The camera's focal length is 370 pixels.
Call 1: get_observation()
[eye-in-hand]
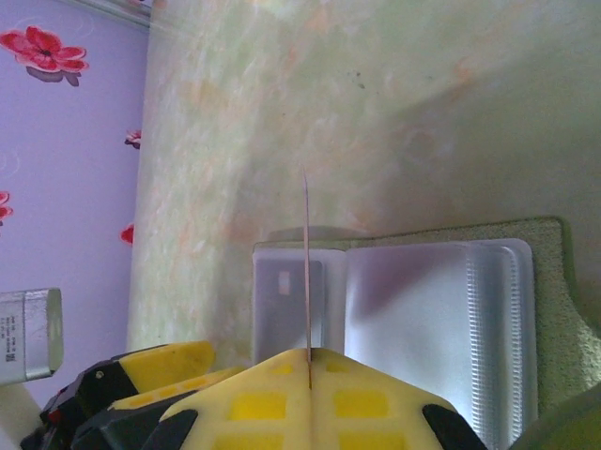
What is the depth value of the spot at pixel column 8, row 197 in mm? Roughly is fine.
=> 551
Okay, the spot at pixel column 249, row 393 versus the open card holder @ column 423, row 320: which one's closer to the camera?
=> spot at pixel column 249, row 393
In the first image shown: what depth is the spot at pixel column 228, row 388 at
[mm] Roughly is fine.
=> 71
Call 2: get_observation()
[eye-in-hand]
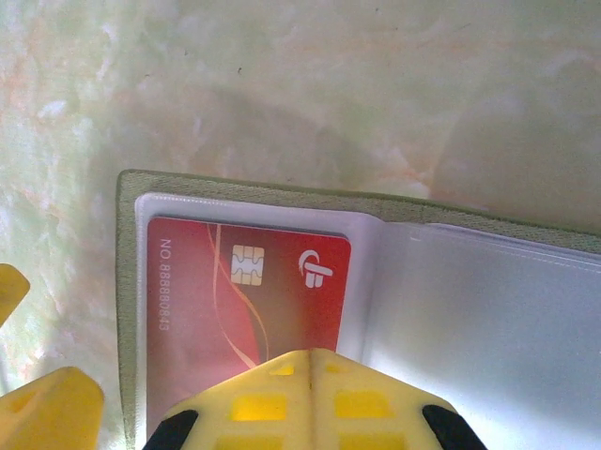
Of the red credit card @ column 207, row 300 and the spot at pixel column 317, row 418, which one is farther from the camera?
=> red credit card @ column 207, row 300
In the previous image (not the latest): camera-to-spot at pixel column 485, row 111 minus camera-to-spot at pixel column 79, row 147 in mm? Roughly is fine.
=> -495
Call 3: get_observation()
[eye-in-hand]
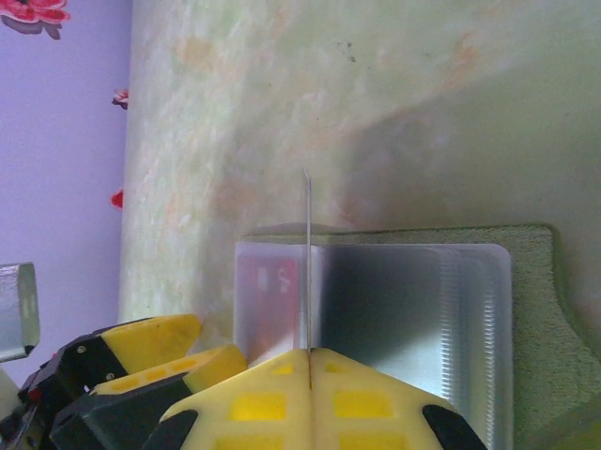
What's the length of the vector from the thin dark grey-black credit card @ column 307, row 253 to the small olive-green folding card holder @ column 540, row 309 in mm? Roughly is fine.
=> 86
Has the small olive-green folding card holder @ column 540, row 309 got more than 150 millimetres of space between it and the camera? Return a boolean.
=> false
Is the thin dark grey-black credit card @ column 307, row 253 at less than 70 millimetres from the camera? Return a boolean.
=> false
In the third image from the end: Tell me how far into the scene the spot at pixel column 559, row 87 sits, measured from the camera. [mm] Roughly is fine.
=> 98
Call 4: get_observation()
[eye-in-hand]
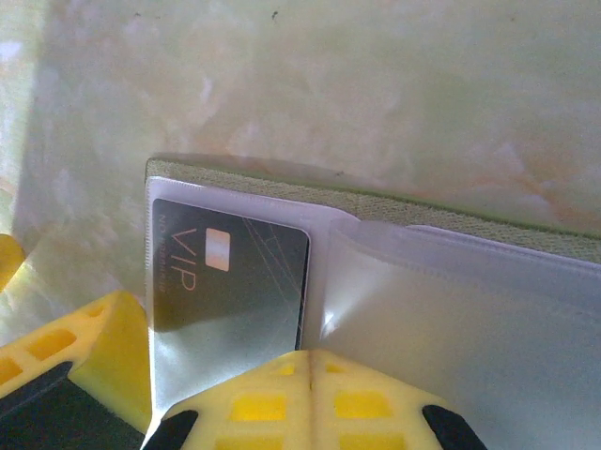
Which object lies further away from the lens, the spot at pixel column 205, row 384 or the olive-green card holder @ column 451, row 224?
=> spot at pixel column 205, row 384
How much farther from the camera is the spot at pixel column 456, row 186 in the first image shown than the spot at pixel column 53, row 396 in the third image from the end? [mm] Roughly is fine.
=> 34
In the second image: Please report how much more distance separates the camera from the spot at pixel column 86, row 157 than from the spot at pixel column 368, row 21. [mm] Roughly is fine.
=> 83
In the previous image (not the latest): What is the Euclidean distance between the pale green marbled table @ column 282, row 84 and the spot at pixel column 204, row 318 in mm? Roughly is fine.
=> 168
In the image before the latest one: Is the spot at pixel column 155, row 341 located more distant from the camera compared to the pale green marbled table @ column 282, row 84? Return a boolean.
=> true
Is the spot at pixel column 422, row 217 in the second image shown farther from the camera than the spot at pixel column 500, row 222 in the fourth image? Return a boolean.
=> true
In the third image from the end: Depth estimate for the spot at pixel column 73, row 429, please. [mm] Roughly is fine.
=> 89
